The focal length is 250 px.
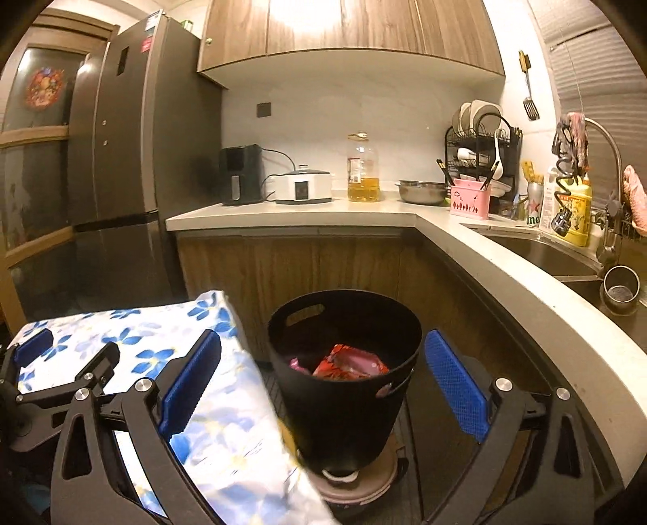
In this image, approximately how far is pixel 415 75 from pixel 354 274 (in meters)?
1.138

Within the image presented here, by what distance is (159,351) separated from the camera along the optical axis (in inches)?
14.43

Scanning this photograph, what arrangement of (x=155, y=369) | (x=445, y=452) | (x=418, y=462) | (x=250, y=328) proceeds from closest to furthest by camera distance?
(x=155, y=369)
(x=445, y=452)
(x=418, y=462)
(x=250, y=328)

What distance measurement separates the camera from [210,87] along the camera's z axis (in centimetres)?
102.0

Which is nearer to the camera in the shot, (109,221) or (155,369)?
(155,369)

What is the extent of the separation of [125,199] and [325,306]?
0.905 meters

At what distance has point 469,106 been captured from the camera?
831mm

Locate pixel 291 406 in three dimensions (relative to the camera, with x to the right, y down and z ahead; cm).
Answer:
(-4.1, 19.3, 29.8)

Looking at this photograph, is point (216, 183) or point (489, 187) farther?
point (216, 183)

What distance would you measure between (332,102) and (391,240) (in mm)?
898

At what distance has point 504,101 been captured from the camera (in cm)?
79.0

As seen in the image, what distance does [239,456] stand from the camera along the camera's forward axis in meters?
0.208

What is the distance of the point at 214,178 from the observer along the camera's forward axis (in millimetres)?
1266

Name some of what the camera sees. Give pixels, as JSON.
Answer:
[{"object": "sink", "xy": [538, 250]}]

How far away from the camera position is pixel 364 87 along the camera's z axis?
44.54 inches

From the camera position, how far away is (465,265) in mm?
421

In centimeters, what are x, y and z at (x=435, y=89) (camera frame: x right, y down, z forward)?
(66.0, -102.2, 107.8)

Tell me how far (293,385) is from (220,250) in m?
0.781
